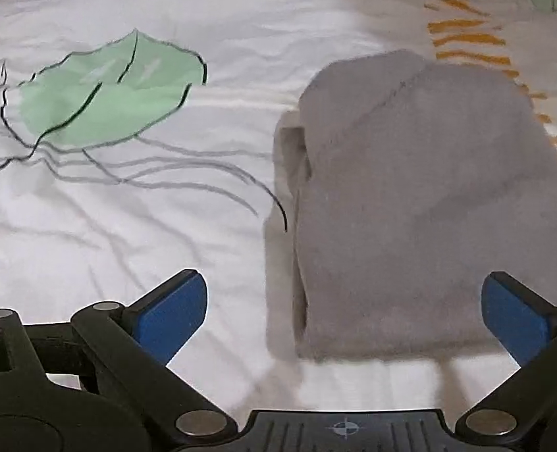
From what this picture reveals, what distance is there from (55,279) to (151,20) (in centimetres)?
42.4

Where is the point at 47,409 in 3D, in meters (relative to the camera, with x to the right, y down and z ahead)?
(-0.036, 0.029, 0.065)

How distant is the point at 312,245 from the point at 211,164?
0.15m

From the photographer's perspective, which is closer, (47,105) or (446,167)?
(446,167)

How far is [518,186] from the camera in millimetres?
293

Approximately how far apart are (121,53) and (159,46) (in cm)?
4.8

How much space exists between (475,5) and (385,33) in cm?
18.4

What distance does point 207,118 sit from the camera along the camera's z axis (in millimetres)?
437

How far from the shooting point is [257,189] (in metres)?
0.37

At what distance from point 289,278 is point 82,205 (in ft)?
0.56

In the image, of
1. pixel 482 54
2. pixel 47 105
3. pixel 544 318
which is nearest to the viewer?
pixel 544 318

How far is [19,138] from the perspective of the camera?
0.41 m

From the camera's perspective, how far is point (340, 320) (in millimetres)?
244

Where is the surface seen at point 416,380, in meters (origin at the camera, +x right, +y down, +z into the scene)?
(0.073, 0.087, 0.252)

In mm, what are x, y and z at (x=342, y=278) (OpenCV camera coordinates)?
(33, 28, 258)

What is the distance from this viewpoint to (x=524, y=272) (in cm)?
26.1

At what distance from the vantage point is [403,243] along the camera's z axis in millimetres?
275

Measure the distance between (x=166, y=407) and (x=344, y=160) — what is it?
0.831 ft

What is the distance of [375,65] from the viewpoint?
0.36m

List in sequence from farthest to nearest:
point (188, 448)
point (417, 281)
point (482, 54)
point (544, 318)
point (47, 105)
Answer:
point (482, 54) > point (47, 105) > point (417, 281) > point (544, 318) > point (188, 448)

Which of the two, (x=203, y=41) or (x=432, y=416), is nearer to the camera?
(x=432, y=416)

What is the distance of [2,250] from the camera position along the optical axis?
32.2 centimetres
